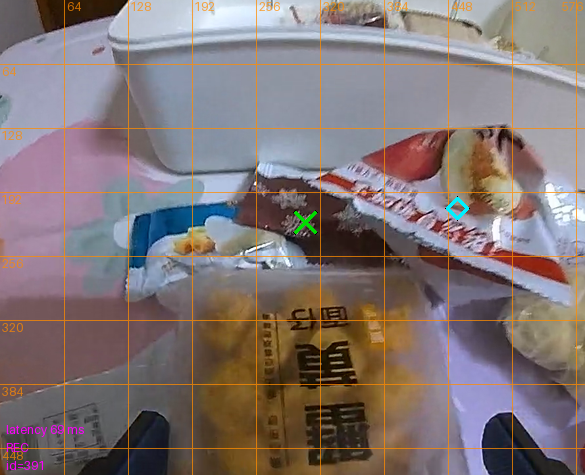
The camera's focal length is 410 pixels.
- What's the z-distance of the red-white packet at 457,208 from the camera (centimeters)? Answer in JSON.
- {"value_cm": 12.7}
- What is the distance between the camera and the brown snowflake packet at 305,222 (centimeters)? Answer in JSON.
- {"value_cm": 16.8}
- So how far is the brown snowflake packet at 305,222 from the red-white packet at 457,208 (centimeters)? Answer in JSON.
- {"value_cm": 6.4}
